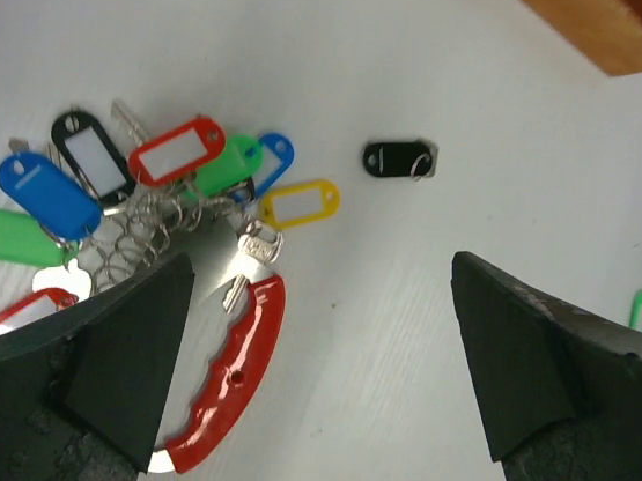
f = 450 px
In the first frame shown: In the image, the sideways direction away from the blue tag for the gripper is right.
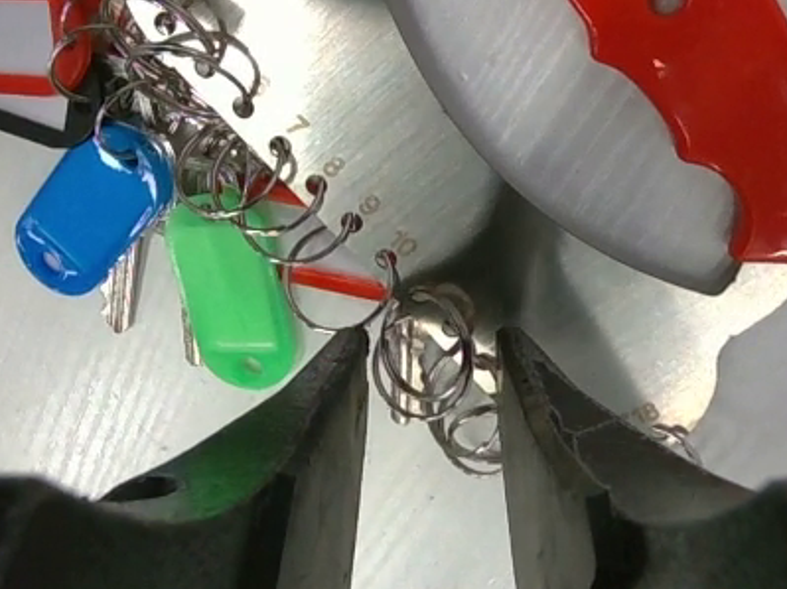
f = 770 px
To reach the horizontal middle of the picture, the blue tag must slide right.
